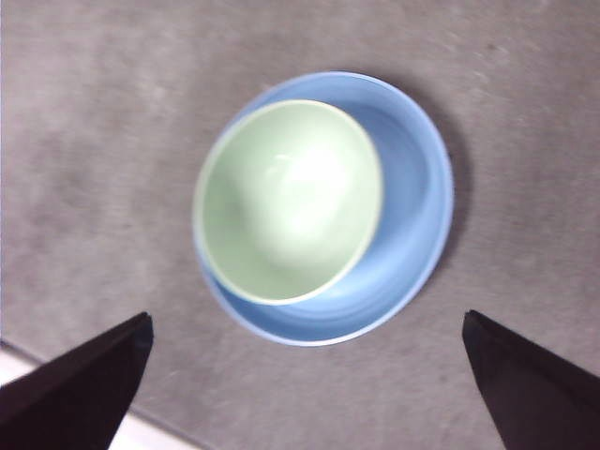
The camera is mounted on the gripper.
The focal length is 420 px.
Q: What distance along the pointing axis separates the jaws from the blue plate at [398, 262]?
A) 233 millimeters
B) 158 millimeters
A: B)
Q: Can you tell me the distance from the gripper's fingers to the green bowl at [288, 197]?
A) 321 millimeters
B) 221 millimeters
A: B)
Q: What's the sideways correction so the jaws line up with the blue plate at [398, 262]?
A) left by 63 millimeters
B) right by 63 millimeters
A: B)
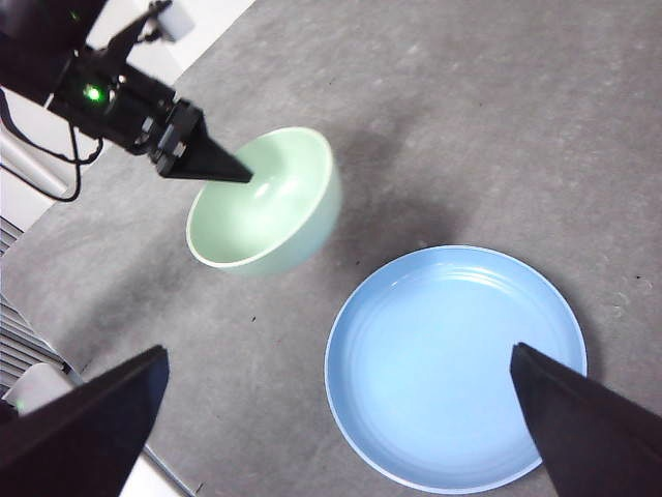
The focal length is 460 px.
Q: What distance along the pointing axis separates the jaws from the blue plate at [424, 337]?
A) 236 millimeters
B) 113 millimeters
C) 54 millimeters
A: A)
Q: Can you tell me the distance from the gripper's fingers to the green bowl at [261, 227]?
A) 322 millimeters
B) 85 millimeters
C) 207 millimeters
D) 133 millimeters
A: A)
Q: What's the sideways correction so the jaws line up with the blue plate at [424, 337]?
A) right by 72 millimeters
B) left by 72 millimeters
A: A)
